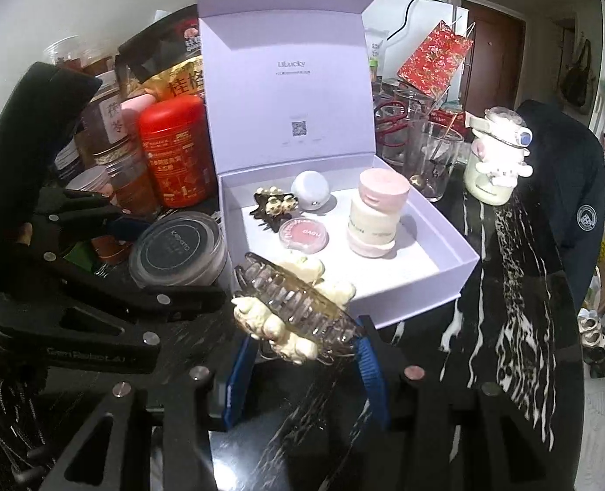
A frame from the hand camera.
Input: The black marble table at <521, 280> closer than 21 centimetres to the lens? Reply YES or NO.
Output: NO
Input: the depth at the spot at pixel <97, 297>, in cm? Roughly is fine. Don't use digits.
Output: nine centimetres
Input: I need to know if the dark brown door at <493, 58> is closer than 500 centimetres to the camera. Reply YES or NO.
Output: YES
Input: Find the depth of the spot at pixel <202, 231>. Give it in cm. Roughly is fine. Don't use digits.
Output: sixteen centimetres
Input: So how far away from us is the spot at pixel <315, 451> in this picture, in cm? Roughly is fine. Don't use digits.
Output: fifteen centimetres
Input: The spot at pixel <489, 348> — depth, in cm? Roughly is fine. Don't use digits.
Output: twenty centimetres
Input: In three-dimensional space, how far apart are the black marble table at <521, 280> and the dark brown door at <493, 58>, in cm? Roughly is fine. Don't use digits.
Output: three hundred ninety-four centimetres
